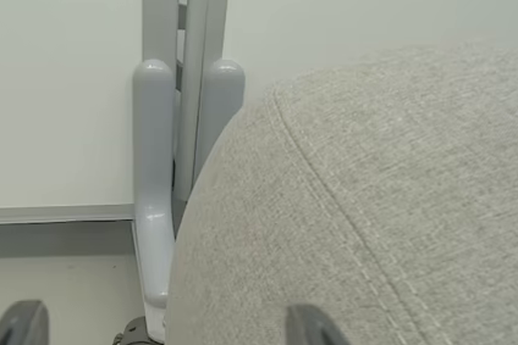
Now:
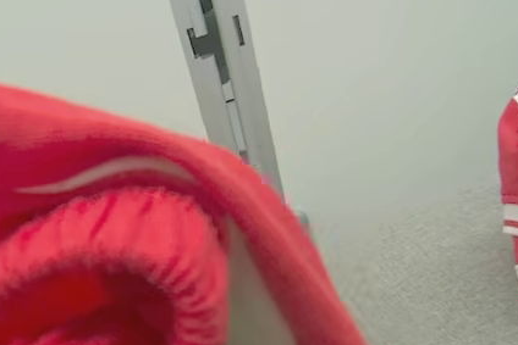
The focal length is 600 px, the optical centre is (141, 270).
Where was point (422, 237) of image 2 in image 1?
[496, 84]
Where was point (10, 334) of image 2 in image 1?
out of view
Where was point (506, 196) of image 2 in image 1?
out of view
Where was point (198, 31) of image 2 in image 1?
out of view
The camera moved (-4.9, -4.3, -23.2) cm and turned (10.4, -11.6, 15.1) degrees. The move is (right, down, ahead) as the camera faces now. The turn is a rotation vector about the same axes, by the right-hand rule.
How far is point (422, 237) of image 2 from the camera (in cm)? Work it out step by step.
Match in image 1: (496, 84)
Lens distortion: too large to triangulate
Depth: about 42.9 cm
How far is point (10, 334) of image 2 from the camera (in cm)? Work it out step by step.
Match in image 1: out of view, so can't triangulate
Depth: about 8.2 cm
